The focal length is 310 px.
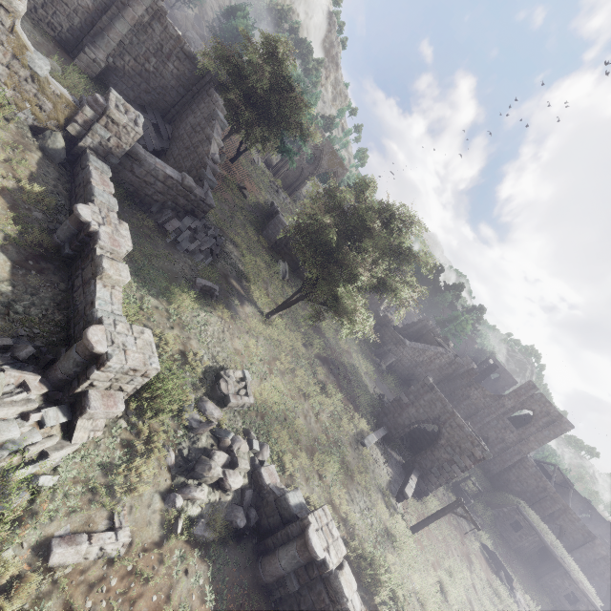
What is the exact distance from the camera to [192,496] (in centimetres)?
765

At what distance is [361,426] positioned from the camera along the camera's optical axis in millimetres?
18062

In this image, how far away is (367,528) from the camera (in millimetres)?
12922

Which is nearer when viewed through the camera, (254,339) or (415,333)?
(254,339)

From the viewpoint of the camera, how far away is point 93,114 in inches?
440

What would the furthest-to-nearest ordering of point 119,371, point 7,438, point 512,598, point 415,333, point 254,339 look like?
point 415,333 > point 512,598 > point 254,339 > point 119,371 > point 7,438

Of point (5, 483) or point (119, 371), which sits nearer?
point (5, 483)

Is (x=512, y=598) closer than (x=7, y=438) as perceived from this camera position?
No

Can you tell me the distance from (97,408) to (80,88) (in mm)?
16295

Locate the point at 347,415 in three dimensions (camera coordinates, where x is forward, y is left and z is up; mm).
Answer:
(17750, -2468, -6407)

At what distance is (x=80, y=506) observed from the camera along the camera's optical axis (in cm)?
607

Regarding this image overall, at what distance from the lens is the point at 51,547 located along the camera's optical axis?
533 cm

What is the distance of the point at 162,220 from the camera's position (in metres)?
14.7

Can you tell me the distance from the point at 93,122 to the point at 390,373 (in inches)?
1372

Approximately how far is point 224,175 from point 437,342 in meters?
31.7

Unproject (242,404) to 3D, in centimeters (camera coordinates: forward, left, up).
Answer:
(1126, 234, -364)

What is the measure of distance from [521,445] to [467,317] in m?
20.8

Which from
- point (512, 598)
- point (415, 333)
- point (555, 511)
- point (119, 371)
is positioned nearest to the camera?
point (119, 371)

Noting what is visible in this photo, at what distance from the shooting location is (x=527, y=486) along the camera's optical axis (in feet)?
111

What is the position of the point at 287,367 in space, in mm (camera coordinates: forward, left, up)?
(16812, 972, -3389)

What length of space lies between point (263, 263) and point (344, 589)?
19.6 m

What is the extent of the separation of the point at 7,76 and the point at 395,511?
22947 mm

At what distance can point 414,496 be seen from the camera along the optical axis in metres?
20.5
